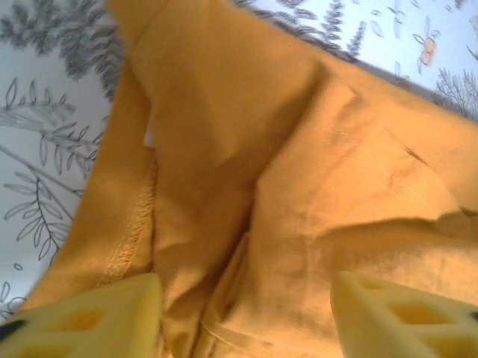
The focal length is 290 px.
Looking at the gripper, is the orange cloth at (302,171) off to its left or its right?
Right.
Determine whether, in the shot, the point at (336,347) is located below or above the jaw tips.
Below.
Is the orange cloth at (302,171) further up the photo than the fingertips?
Yes.
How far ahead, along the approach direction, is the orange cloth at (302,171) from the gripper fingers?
Around 0.036 meters.
